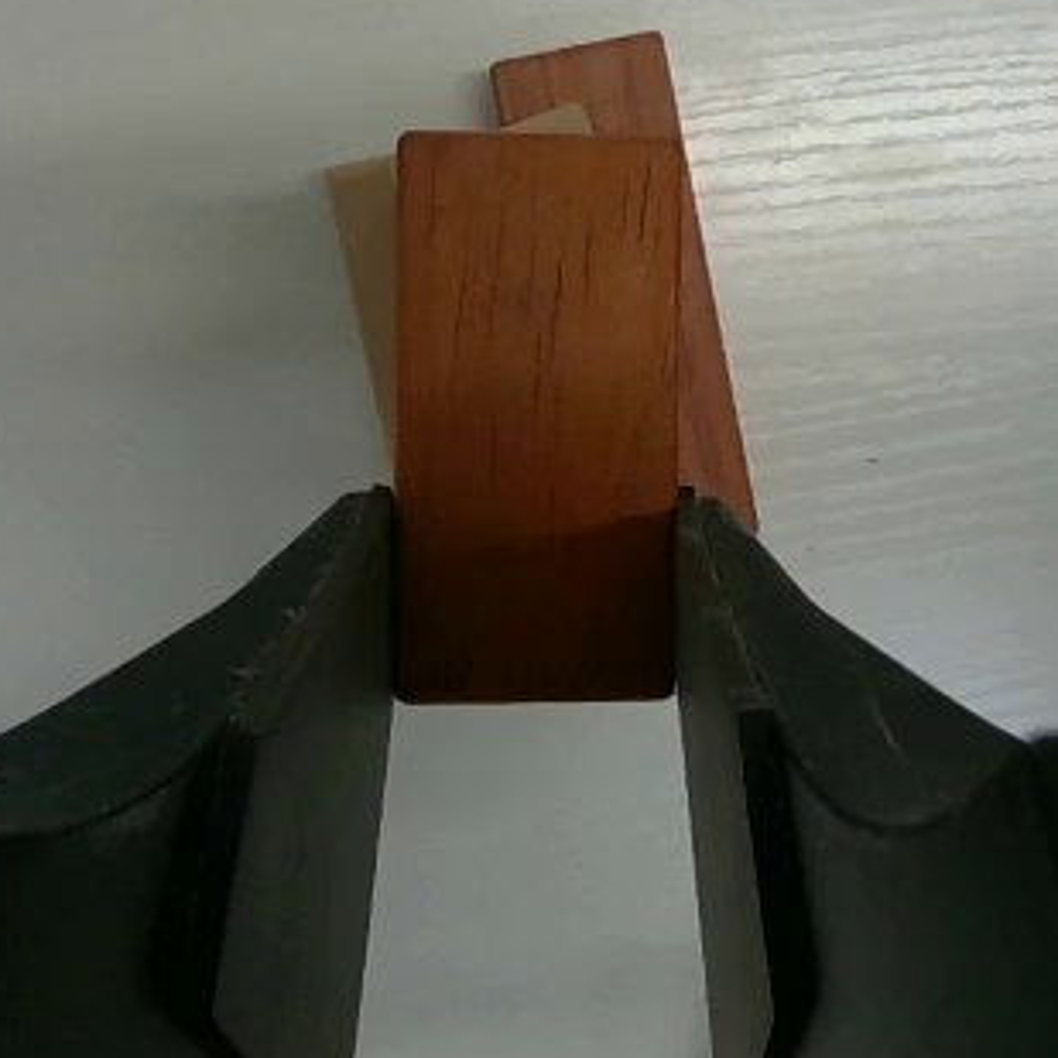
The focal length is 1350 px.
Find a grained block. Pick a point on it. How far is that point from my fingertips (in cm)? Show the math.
Where the fingertips would meet: pixel (534, 528), depth ≈ 14.9 cm
Grained block: pixel (532, 416), depth ≈ 13.9 cm
Forward = object depth - fingertip depth = 13.9 - 14.9 = -1.0 cm
Right of the fingertips ≈ 0.0 cm
Down from the fingertips ≈ -1.3 cm
Total distance = √(forward² + right² + down²) = √((-1.0)² + 0.0² + (-1.3)²) = 1.6 cm
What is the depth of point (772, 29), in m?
0.239
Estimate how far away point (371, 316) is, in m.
0.236
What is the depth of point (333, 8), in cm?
23.6
